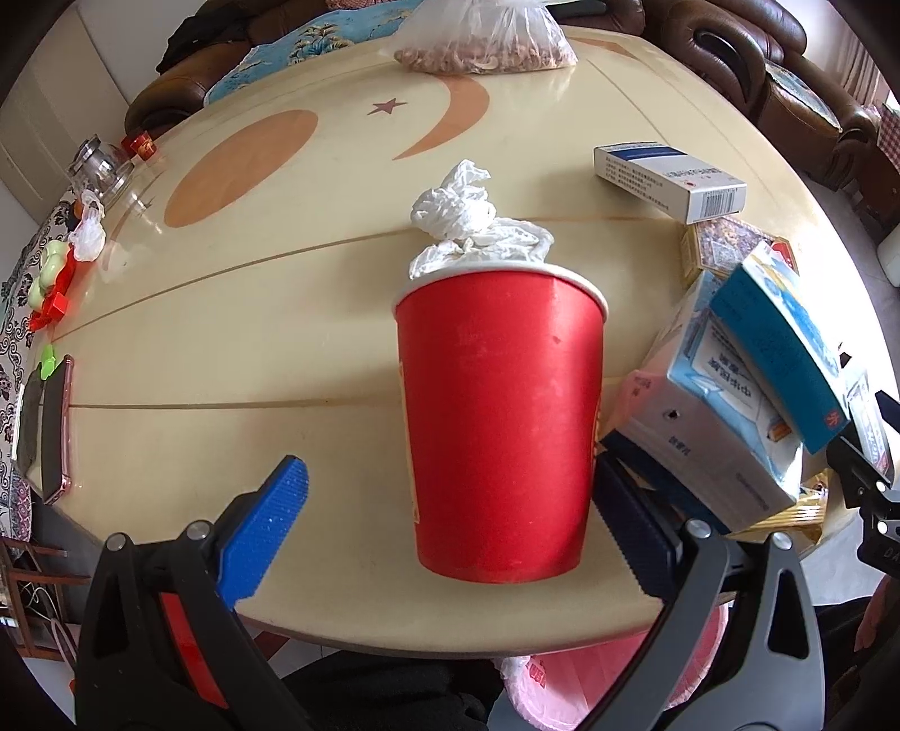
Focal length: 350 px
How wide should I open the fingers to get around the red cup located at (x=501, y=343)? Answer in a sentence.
I'd say 5.5 cm.
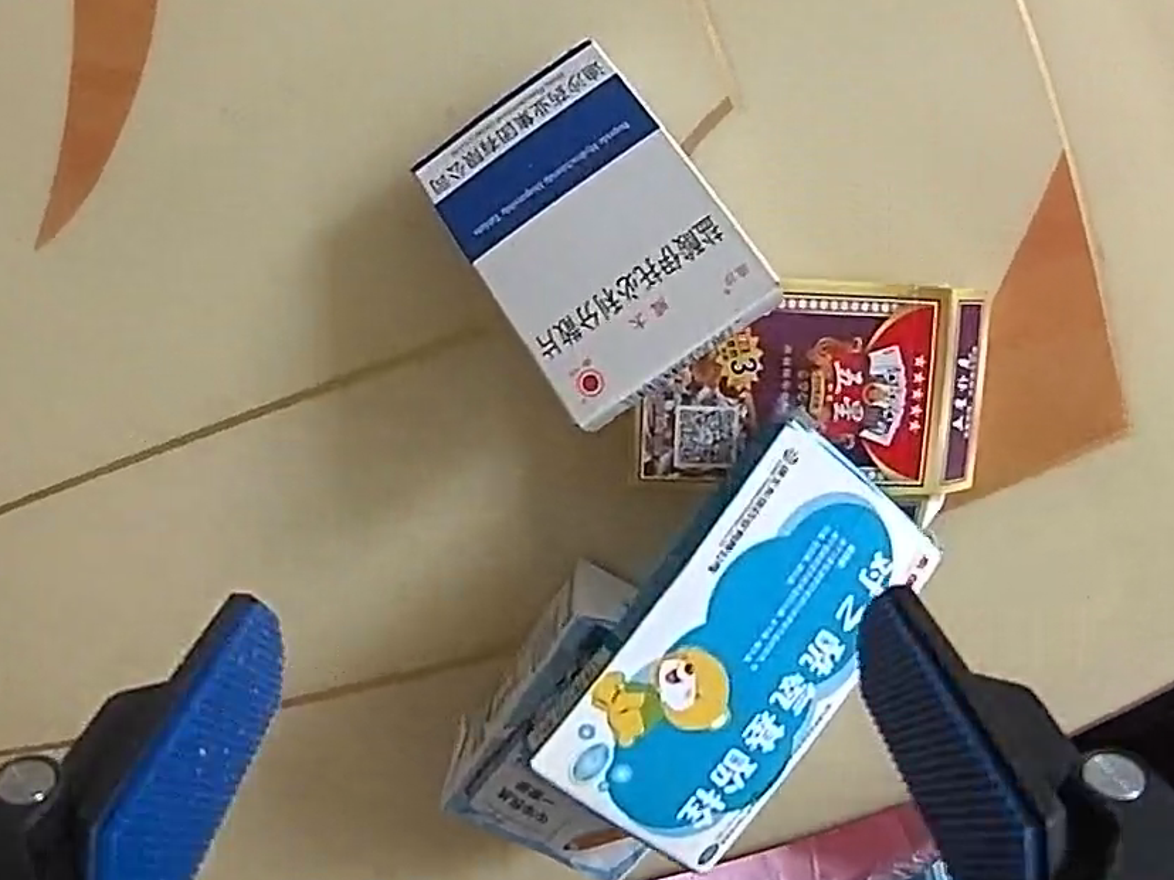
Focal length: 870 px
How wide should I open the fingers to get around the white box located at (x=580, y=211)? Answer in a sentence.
I'd say 5.9 cm.
